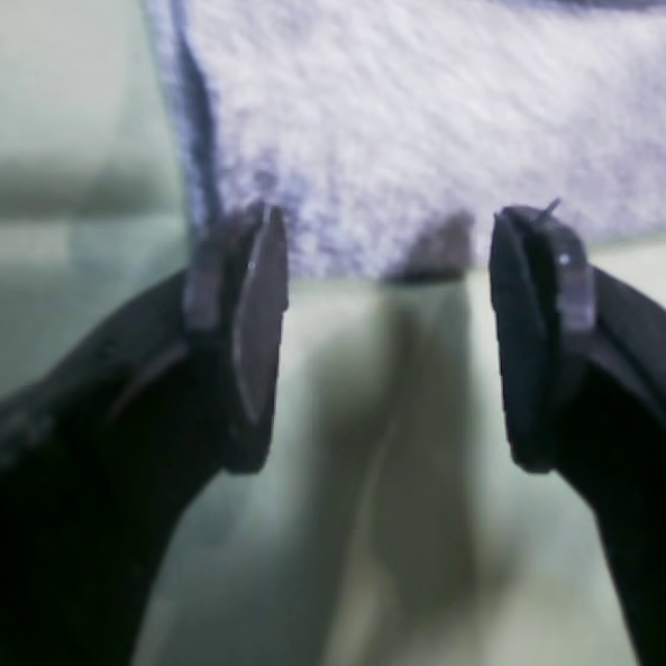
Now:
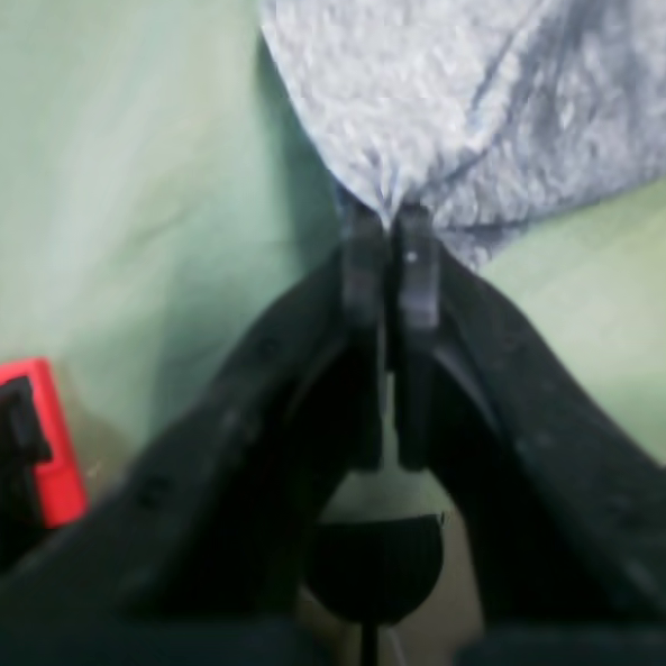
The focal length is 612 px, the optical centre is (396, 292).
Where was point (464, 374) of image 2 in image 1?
on the gripper
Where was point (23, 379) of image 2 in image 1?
out of view
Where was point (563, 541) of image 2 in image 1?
on the gripper
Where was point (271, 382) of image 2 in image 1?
on the gripper
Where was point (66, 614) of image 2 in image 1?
on the gripper
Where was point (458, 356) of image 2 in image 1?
on the gripper
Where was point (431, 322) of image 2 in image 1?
on the gripper
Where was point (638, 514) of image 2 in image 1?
on the gripper
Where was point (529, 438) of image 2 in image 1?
on the gripper
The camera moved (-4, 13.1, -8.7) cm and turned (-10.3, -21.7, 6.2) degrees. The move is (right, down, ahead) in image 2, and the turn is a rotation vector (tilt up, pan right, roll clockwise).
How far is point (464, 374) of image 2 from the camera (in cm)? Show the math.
Same point in image 1: it moves with the camera, so can't triangulate
Estimated depth ≈ 7.9 cm
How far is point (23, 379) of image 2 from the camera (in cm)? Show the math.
Same point in image 1: out of view, so can't triangulate
Estimated depth ≈ 19.5 cm
